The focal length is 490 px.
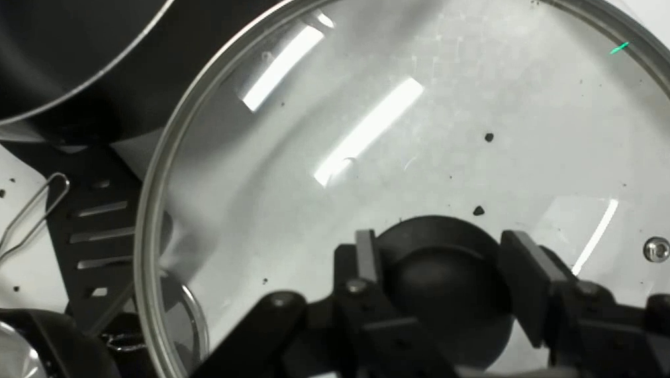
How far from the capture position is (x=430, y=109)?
27.9 centimetres

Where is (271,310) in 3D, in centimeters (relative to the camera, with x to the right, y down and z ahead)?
(-1.5, 2.8, 11.3)

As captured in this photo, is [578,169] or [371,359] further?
[578,169]

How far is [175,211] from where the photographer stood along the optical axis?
1.017 feet

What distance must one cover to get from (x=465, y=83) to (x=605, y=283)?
13.4cm

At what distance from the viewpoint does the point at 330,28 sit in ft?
0.964

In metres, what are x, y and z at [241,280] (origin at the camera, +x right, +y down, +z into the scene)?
(-0.058, 0.057, 0.299)

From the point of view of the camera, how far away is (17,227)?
1.090ft

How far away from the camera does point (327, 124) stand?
0.292m

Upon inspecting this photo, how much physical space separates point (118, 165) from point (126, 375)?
124 mm

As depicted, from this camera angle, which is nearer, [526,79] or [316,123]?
[526,79]

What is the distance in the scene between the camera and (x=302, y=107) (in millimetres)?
295

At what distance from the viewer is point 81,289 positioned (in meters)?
0.277

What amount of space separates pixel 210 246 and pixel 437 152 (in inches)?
5.93

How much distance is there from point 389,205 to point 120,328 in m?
0.174

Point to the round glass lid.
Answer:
(441, 154)

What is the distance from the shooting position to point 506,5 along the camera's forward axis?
0.273 metres

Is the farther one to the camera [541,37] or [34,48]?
[34,48]
